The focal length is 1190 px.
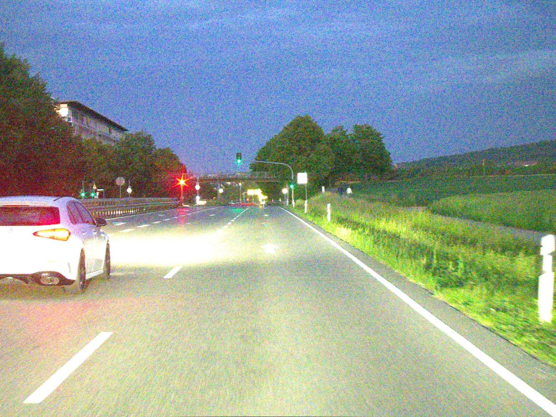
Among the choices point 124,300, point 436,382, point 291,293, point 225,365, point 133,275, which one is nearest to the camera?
point 436,382

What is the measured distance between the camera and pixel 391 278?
1983 cm

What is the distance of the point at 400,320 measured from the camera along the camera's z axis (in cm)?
1388

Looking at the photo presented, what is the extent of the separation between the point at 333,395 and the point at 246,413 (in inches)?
35.6

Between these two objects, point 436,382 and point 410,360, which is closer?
point 436,382

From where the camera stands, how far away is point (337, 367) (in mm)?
10111

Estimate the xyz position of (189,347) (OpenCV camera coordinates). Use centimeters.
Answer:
(-85, 132, 1139)

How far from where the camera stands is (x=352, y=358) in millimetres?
10660

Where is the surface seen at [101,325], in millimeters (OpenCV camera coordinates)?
(-1937, 1272, 13028)

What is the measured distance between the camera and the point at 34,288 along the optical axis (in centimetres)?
1535

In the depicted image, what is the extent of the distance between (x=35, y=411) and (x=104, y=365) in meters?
2.22

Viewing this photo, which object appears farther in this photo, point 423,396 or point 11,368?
point 11,368

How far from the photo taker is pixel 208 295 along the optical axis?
16.8 meters

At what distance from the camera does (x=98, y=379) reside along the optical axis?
9.33 m

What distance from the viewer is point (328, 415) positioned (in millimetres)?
8060

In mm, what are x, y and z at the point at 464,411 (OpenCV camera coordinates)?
(1269, 1376, 8151)

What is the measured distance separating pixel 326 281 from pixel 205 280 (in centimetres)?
197

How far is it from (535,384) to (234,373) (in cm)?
241

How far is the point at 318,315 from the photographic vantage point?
14.2m

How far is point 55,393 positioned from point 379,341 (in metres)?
4.22

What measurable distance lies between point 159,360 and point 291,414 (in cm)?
272

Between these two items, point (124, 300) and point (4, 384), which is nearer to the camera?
point (4, 384)

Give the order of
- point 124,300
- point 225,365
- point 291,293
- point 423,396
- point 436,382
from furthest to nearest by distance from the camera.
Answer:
point 291,293, point 124,300, point 225,365, point 436,382, point 423,396
